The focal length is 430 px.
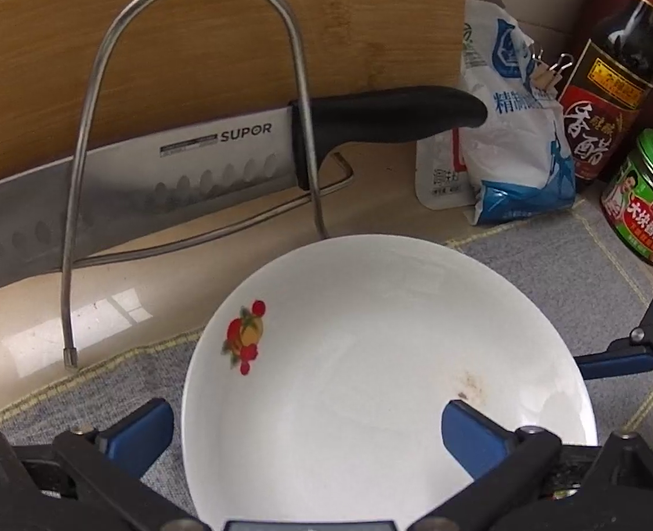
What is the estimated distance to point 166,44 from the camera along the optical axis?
0.13 m

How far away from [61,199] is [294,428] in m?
0.13

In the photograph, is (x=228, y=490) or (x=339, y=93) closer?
(x=228, y=490)

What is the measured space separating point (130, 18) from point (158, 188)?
0.232ft

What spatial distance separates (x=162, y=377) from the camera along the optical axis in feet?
0.58

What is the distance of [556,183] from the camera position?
279 millimetres

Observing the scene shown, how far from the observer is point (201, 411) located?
0.476 ft

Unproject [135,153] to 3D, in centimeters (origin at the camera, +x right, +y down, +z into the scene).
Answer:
(-6.8, -4.1, 14.1)

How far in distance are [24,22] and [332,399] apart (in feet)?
0.63

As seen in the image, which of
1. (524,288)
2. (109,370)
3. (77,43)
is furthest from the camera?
(524,288)

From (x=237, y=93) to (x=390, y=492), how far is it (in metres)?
0.17

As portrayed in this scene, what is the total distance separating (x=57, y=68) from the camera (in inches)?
4.54

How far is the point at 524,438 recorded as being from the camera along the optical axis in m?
0.09

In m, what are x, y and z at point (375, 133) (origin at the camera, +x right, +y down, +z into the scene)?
(0.023, -0.063, 0.198)

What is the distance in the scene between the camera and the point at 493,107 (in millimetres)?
251

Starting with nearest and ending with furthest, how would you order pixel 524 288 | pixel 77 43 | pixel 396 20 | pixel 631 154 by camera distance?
pixel 77 43
pixel 396 20
pixel 524 288
pixel 631 154

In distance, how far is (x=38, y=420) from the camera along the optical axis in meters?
0.15

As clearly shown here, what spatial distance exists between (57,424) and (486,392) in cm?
20.0

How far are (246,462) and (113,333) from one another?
0.292ft

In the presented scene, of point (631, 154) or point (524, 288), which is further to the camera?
point (631, 154)

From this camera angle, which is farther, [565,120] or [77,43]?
[565,120]

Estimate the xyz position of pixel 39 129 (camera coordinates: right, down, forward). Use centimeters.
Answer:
(-9.9, -5.0, 12.1)

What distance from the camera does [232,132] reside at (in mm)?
160
